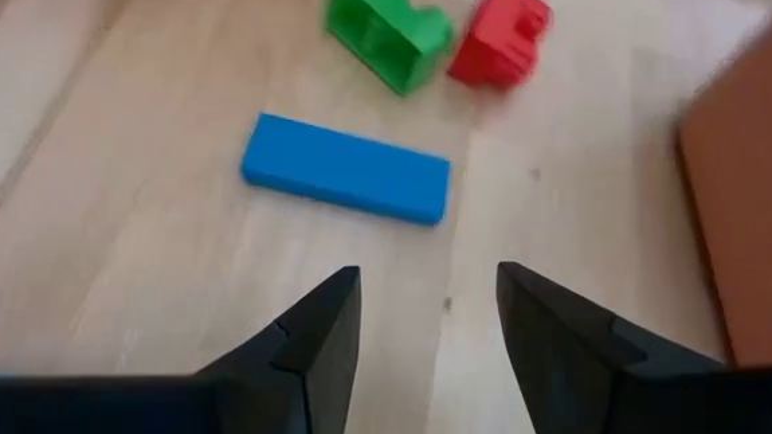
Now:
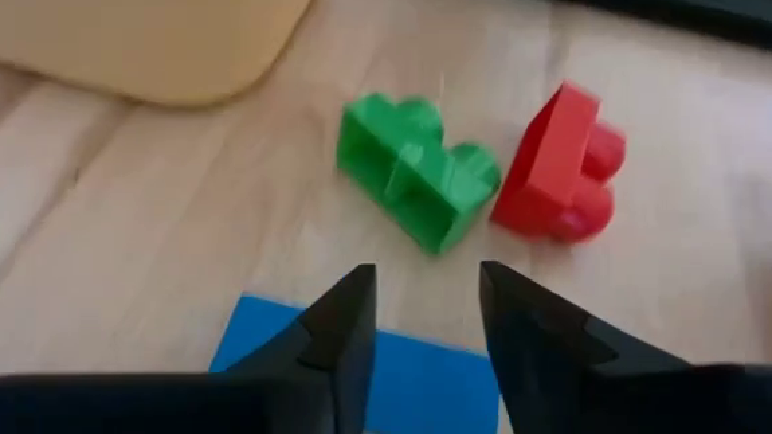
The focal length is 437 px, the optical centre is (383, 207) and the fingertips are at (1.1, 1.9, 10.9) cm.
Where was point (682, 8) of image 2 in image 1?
out of view
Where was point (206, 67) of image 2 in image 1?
out of view
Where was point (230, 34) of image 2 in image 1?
out of view
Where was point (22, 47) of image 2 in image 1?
out of view
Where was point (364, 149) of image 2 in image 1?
[346, 13]
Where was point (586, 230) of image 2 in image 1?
[518, 73]
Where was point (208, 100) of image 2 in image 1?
out of view
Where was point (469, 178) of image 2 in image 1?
[429, 29]
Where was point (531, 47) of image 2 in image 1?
out of view
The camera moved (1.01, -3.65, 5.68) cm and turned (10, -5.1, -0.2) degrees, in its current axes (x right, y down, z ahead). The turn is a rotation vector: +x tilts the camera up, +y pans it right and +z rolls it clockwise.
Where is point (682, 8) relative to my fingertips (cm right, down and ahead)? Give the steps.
Match in image 1: out of view, so can't triangulate
Depth by eye ≈ 26.2 cm
Right of the camera ≈ 18.2 cm
Down from the camera ≈ -12.1 cm
From the fingertips = (right, down, depth) - fingertips = (18.2, -12.1, 26.2) - (1.1, 1.9, 10.9) = (17.1, -14.0, 15.3) cm
Between the fingers? no
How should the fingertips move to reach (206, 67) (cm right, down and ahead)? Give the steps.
Match in image 1: out of view, so can't triangulate
Depth by eye ≈ 20.4 cm
Right of the camera = (x - centre x) · depth / focal length = (206 - 383) · 20.4 / 437 = -8.3 cm
Down from the camera = (y - centre y) · depth / focal length = (67 - 207) · 20.4 / 437 = -6.5 cm
From the fingertips = (right, down, depth) - fingertips = (-8.3, -6.5, 20.4) - (1.1, 1.9, 10.9) = (-9.4, -8.4, 9.5) cm
Between the fingers? no
